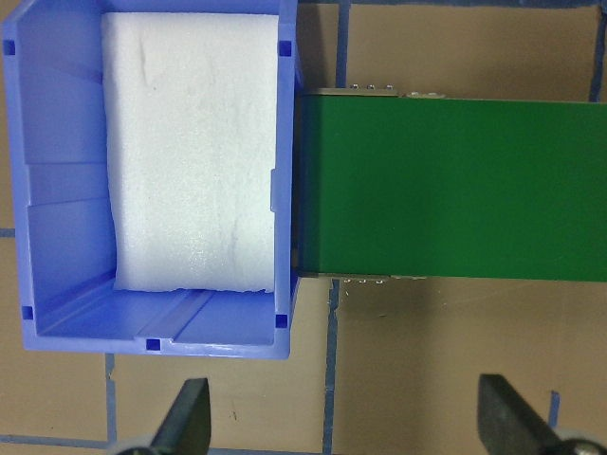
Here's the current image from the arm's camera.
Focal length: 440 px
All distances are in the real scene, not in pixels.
**Question:** If I drew a straight line from pixel (x=483, y=206) to pixel (x=20, y=77), how long would it be? A rough figure will do.
**Answer:** About 0.36 meters apart.

**Question:** If I drew a straight line from pixel (x=307, y=306) to pixel (x=414, y=270), how long would it be? A rough figure will do.
**Answer:** About 0.13 meters apart.

**Question:** If I drew a straight line from pixel (x=158, y=303) to pixel (x=356, y=32), how long would it be? A rough figure will do.
**Answer:** About 0.31 meters apart.

**Question:** Is pixel (x=20, y=77) nearer than 0.1 meters to the camera or not? Return a boolean.
**Answer:** False

